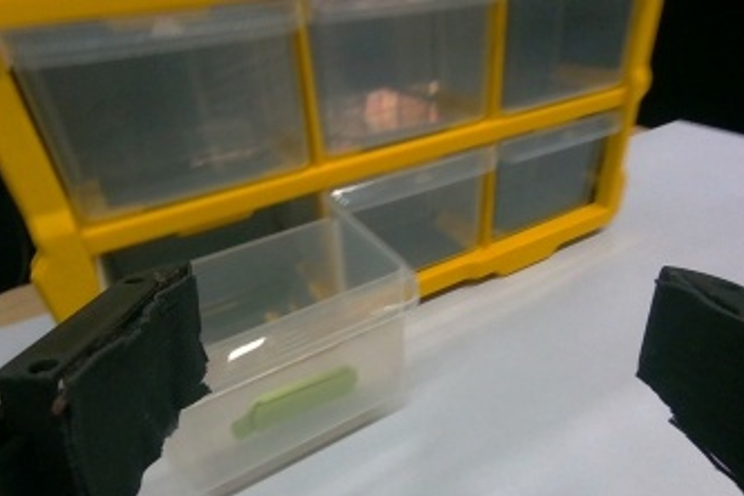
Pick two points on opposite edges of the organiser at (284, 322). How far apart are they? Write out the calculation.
Actual span ≈ 12.8 cm
Opposite edges: (277, 466), (313, 223)
Apparent span = sqrt((313 - 277)^2 + (466 - 223)^2) = 246 px
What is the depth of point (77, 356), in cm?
6.5
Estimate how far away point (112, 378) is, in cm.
6.9
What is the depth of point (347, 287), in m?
0.26
